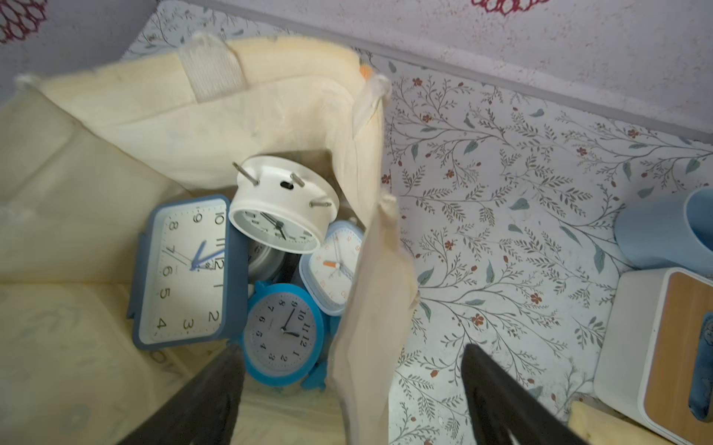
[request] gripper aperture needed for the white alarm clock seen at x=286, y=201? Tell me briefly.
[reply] My estimate is 97 mm.
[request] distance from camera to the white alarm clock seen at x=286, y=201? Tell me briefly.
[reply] Close to 233 mm.
